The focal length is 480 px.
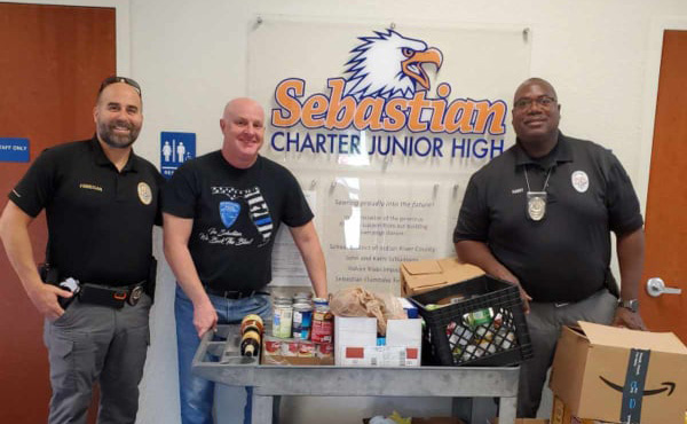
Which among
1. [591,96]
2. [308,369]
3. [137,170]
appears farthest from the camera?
[591,96]

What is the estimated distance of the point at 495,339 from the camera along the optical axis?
158cm

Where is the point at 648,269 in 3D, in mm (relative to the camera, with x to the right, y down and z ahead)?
(1544, 293, 2451)

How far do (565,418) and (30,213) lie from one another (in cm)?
218

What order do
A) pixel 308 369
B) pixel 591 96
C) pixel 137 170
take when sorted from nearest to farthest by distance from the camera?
pixel 308 369
pixel 137 170
pixel 591 96

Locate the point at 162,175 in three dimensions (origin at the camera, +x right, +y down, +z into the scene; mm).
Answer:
(-816, -162, 2180)

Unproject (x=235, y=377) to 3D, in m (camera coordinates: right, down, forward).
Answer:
(-0.33, 0.50, 1.47)

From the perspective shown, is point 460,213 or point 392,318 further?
point 460,213

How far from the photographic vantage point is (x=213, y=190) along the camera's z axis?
2061mm

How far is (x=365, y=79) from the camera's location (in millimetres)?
2344

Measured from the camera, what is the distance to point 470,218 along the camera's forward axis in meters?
2.17

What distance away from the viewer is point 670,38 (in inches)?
92.8

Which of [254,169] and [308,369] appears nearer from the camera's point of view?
[308,369]

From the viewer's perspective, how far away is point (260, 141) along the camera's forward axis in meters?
2.06

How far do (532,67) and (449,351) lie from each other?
1.53 m

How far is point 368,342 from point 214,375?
0.48m

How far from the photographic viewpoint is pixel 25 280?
185 cm

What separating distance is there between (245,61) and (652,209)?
2.15 meters

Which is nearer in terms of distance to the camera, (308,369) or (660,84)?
(308,369)

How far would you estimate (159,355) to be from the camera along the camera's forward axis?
2.45m

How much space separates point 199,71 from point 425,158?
1168mm

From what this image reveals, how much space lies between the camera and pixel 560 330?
6.68 ft

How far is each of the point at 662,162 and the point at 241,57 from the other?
2140 mm
